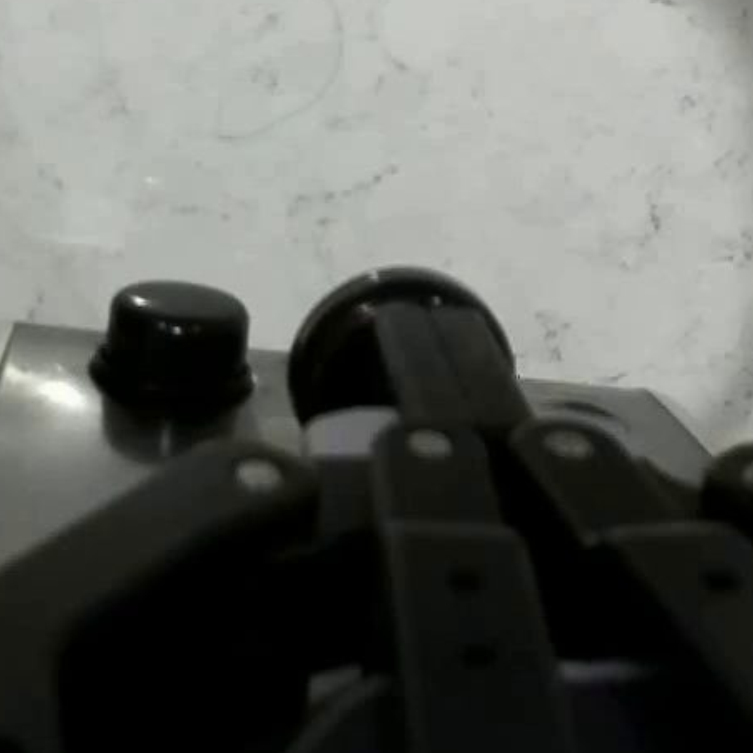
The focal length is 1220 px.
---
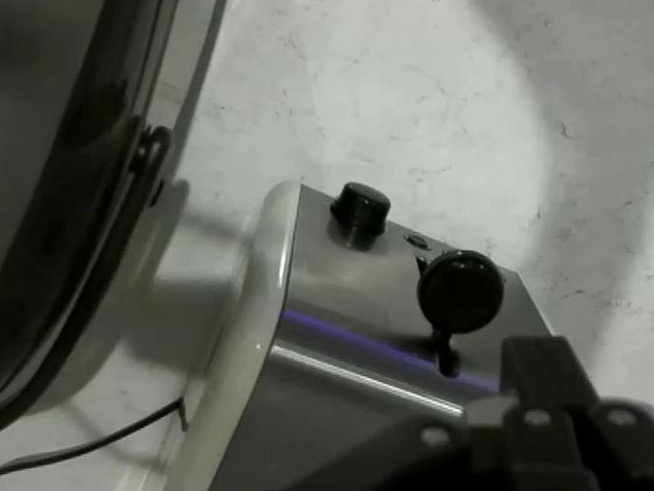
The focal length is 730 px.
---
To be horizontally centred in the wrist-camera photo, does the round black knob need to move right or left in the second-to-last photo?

right

